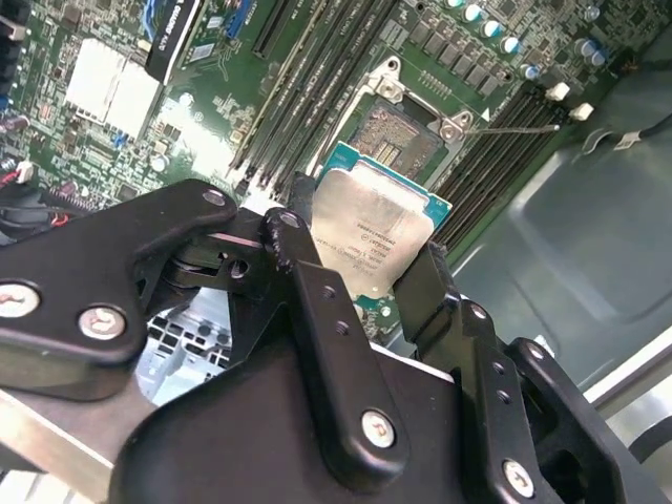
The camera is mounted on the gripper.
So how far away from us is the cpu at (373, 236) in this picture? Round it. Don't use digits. Fourteen centimetres
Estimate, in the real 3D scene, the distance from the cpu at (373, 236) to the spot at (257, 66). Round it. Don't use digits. Sixteen centimetres
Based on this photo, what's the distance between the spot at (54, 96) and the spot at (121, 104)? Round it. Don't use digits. Four centimetres
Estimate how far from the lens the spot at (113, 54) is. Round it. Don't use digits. Twenty-three centimetres
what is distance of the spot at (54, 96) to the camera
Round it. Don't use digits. Twenty-five centimetres
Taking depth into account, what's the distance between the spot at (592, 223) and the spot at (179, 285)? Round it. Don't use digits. Twenty-one centimetres
